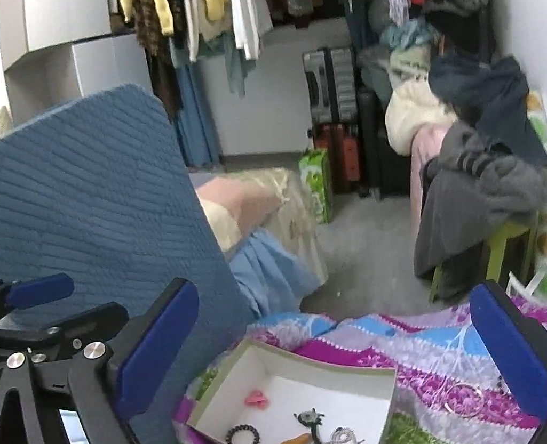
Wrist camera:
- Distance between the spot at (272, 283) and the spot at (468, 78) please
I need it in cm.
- 93.7cm
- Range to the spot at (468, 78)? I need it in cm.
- 91.0cm
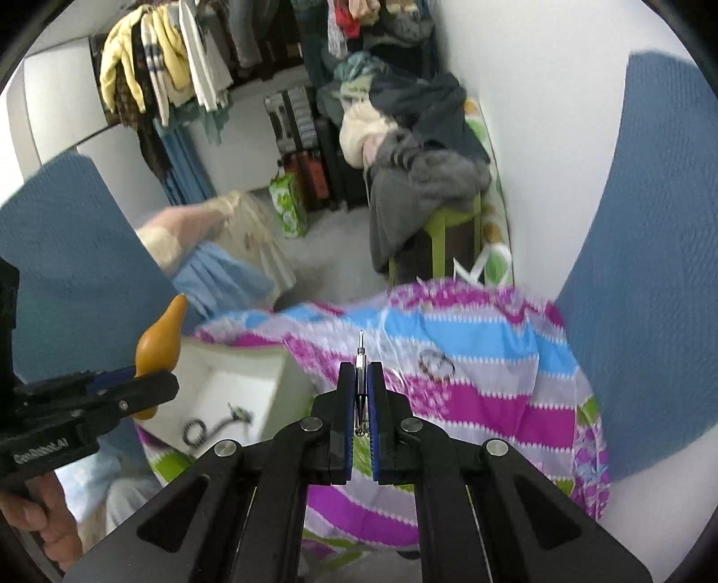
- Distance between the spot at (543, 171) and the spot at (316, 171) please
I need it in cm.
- 134.8cm
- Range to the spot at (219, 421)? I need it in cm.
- 39.6cm
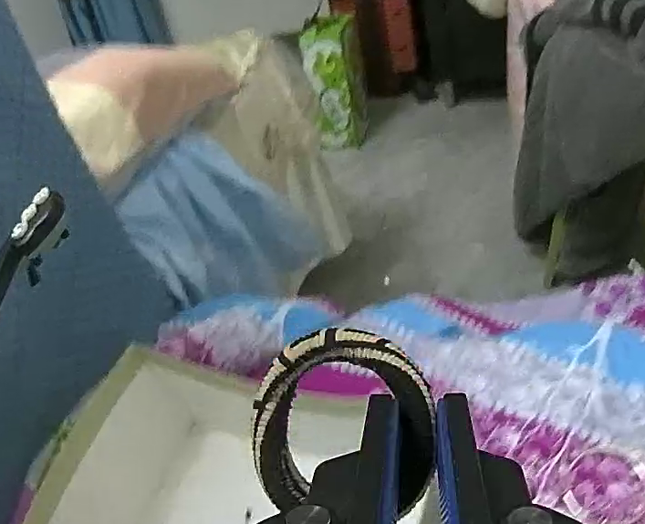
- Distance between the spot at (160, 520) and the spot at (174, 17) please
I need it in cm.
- 241.4cm
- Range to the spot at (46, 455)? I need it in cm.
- 36.9cm
